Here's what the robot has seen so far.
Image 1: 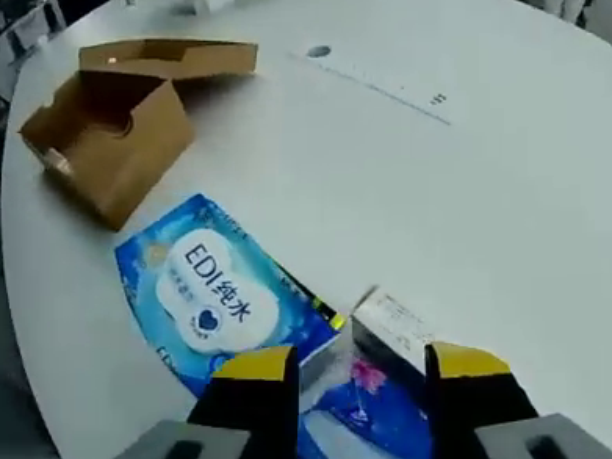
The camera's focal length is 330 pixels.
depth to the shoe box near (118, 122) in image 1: 0.45 m
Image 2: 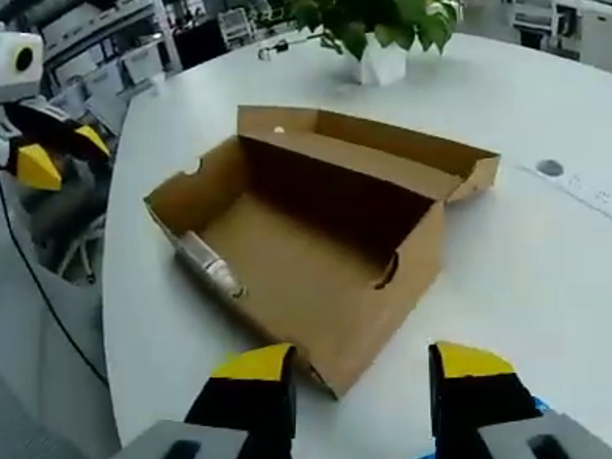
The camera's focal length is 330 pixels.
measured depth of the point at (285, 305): 0.31 m
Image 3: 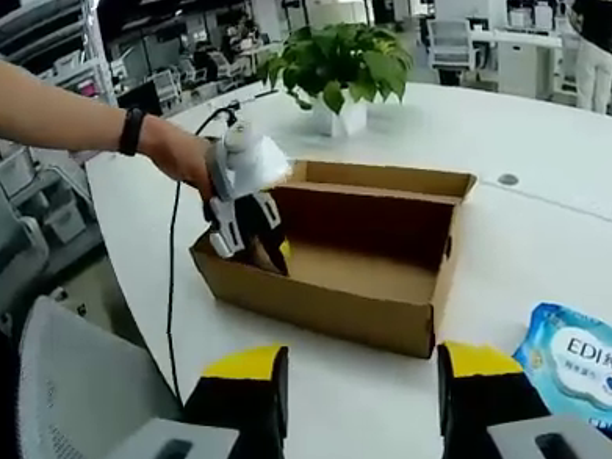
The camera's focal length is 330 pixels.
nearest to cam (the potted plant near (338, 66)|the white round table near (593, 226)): The white round table
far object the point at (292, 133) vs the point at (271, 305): The point at (292, 133)
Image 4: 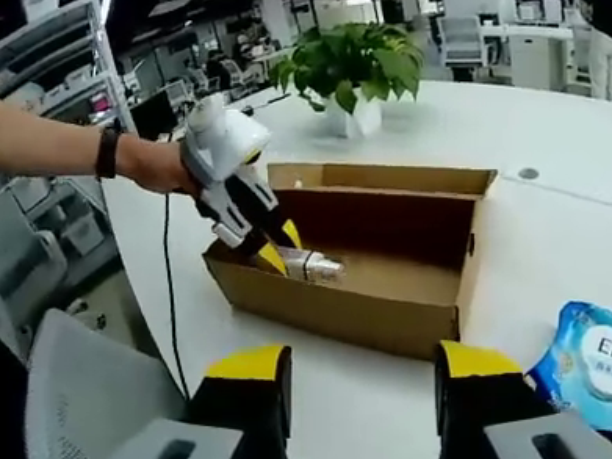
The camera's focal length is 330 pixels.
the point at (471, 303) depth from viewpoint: 0.32 m
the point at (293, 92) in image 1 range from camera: 0.41 m
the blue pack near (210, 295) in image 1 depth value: 0.23 m
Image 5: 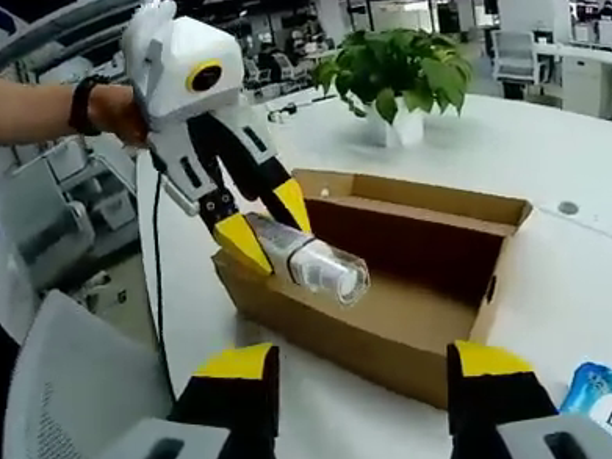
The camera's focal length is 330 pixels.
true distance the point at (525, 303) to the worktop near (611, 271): 0.14 m
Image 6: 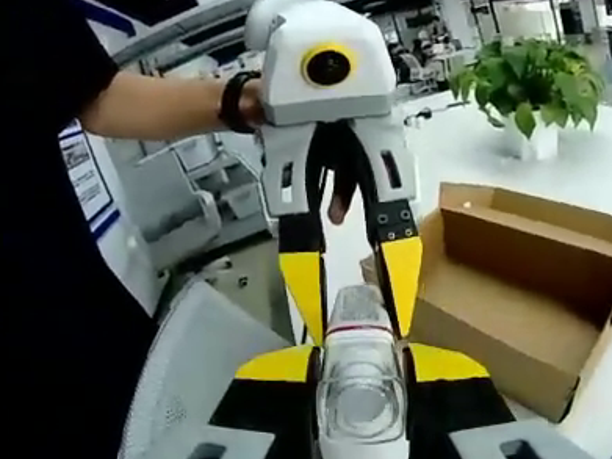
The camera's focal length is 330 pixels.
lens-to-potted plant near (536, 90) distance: 0.51 m
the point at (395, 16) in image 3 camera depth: 5.07 m
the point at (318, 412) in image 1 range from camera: 0.17 m
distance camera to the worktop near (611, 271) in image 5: 0.28 m
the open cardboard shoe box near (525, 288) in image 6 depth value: 0.36 m
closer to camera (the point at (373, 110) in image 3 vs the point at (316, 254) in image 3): The point at (316, 254) in image 3
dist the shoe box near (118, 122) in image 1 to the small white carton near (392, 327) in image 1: 0.50 m
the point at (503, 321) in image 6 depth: 0.33 m
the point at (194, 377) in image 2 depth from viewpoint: 0.28 m
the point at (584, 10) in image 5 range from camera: 3.06 m
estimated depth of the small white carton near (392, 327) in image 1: 0.18 m
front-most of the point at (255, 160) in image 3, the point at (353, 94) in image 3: The point at (255, 160) in image 3
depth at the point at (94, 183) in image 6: 1.86 m
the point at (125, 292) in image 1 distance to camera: 0.25 m
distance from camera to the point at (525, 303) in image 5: 0.30 m
